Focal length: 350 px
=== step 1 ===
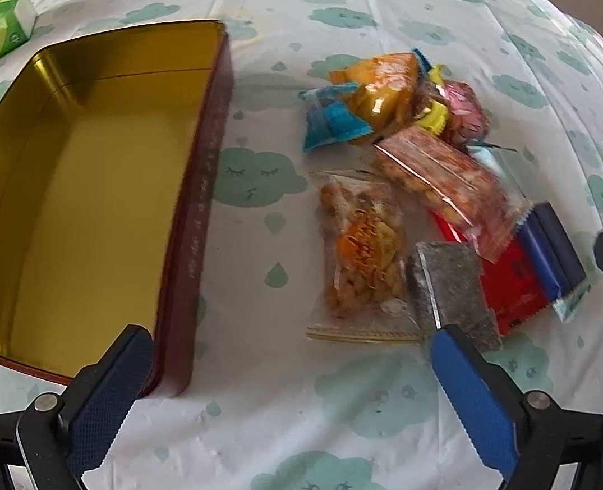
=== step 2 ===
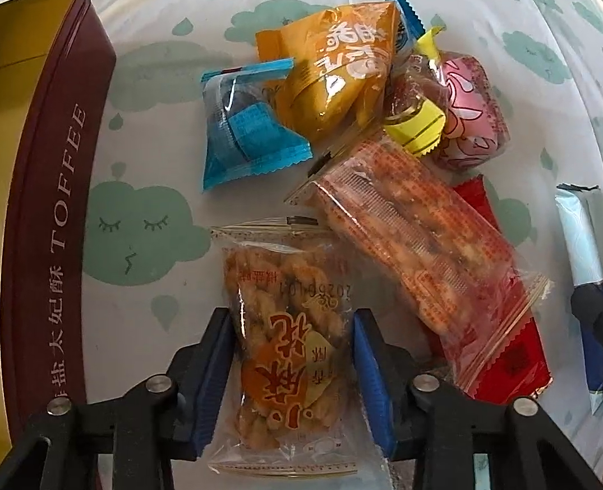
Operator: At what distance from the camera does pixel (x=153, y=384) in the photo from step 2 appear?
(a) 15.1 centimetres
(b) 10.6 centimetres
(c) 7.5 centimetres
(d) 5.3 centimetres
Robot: (c)
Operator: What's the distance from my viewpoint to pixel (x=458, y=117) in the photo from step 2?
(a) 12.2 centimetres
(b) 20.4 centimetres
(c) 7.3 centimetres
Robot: (a)
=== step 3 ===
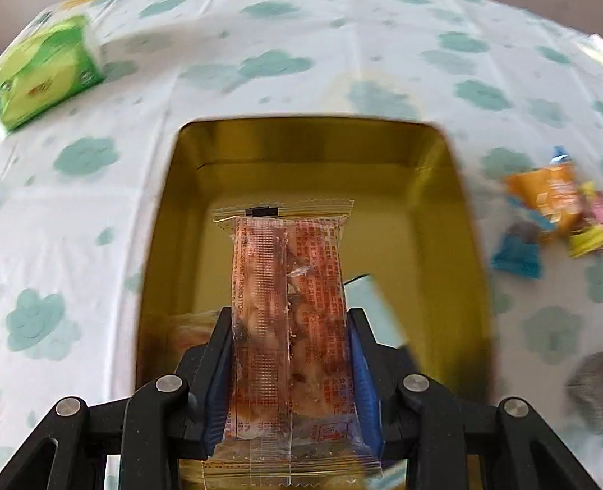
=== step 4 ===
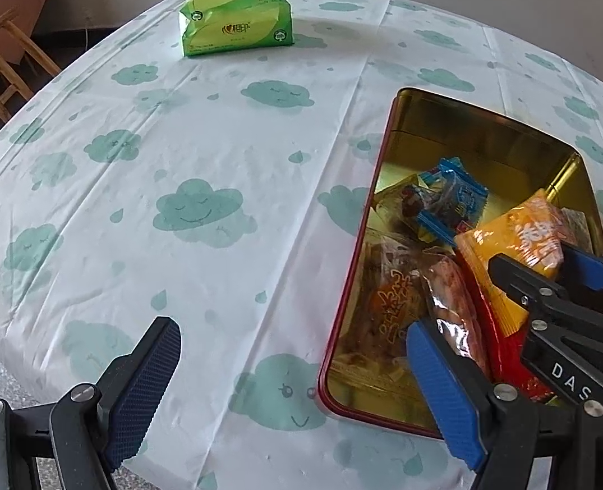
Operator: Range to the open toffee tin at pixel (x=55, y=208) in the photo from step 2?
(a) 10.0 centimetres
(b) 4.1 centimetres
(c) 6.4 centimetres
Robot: (a)
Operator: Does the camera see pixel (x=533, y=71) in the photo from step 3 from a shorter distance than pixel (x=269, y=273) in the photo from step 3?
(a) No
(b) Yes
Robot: (a)
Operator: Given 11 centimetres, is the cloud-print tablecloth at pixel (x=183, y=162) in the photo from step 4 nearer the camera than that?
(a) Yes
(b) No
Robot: (b)
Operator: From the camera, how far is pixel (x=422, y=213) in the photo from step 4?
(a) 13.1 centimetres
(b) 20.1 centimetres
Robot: (b)
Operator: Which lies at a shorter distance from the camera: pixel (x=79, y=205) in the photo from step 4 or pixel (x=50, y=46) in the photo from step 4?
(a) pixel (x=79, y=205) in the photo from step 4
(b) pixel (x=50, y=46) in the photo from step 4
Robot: (a)
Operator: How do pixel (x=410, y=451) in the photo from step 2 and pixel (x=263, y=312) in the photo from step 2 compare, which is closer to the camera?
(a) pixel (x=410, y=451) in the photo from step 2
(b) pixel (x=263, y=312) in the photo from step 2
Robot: (a)
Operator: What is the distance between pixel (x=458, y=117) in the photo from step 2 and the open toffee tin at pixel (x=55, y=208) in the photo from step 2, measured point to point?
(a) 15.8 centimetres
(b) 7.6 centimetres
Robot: (a)
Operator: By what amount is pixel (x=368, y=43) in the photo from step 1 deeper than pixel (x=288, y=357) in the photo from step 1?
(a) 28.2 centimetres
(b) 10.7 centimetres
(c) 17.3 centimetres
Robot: (b)
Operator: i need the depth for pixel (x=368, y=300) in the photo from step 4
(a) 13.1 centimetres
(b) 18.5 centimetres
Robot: (b)
